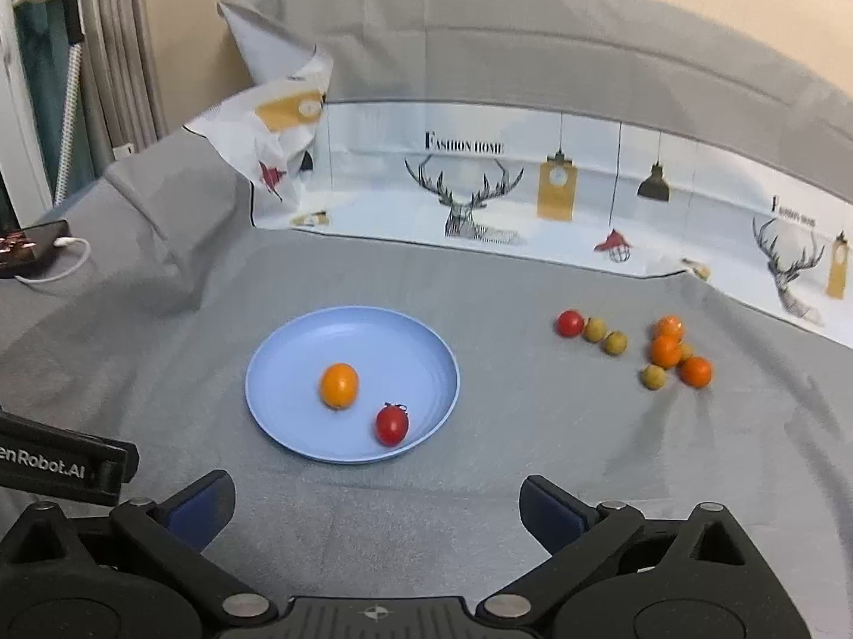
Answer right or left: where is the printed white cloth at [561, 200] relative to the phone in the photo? right
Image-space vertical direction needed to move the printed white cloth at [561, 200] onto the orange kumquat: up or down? down
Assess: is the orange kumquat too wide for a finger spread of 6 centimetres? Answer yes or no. no
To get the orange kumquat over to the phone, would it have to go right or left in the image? left
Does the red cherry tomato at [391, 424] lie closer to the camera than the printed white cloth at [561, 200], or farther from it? closer
